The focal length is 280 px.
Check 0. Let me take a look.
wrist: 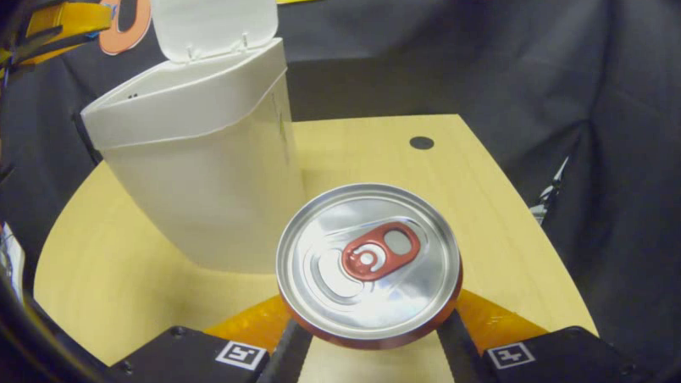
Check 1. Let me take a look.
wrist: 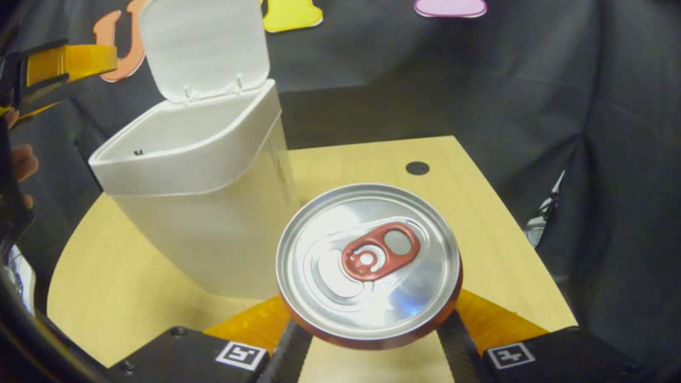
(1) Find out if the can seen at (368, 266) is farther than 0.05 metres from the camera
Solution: Yep.
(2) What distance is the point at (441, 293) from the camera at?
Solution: Around 0.085 metres.
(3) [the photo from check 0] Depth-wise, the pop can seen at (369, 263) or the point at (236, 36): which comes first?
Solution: The pop can seen at (369, 263).
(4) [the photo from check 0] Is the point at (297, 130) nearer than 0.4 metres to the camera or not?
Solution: Nope.
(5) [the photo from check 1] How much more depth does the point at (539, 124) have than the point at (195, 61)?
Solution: Around 0.261 metres.
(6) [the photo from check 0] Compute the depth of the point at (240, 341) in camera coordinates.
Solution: Around 0.085 metres.
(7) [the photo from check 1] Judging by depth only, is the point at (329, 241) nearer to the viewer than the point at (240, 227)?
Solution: Yep.
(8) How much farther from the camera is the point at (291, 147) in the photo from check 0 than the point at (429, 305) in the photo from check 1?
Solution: 0.291 metres.
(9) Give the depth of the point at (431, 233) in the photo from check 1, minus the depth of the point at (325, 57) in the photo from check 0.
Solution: -0.450 metres.
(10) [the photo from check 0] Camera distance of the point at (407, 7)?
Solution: Around 0.440 metres.
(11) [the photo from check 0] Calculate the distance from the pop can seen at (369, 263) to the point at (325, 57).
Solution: Around 0.590 metres.
